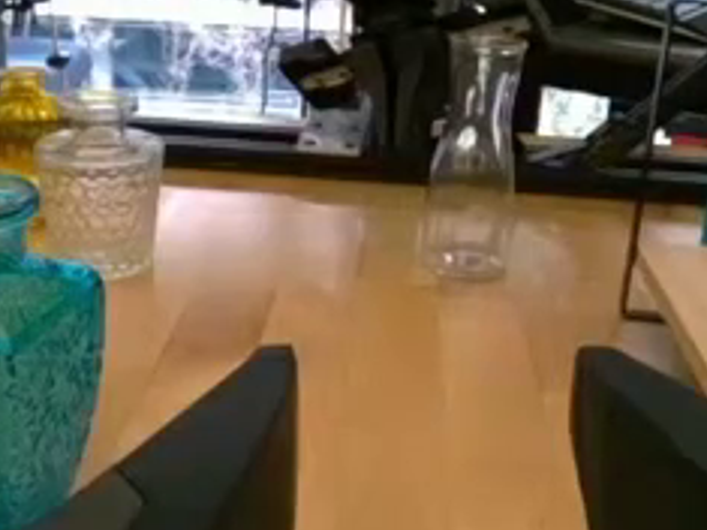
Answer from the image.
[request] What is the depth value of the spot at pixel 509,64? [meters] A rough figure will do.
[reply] Roughly 0.57 m from the viewpoint.
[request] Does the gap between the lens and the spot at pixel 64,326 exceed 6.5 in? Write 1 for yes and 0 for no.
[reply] 1
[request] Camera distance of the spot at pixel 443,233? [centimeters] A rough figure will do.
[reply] I'd estimate 61 cm.
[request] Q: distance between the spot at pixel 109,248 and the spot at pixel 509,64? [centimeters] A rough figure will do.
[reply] Best guess: 25 cm.
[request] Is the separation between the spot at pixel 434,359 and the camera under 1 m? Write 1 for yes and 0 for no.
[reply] 1
